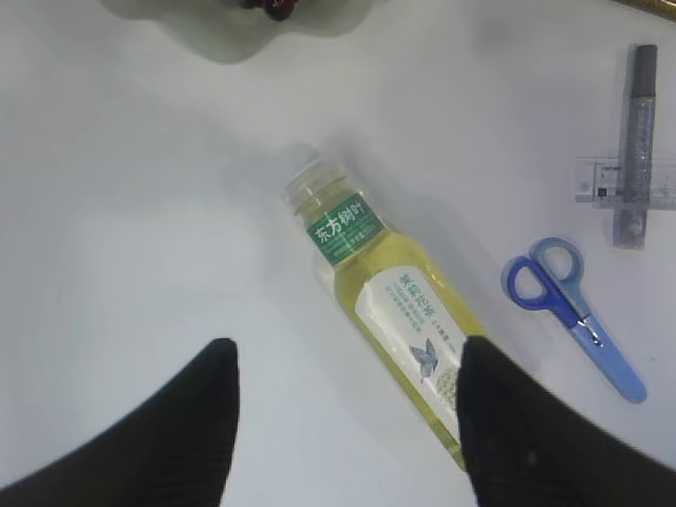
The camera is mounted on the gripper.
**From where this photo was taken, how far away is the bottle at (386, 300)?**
around 28.9 centimeters

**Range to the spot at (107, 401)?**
around 36.1 centimeters

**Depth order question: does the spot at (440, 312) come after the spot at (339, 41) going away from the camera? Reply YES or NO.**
NO

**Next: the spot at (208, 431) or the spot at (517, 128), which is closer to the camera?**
the spot at (208, 431)

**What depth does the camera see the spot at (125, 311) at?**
around 35.8 centimeters

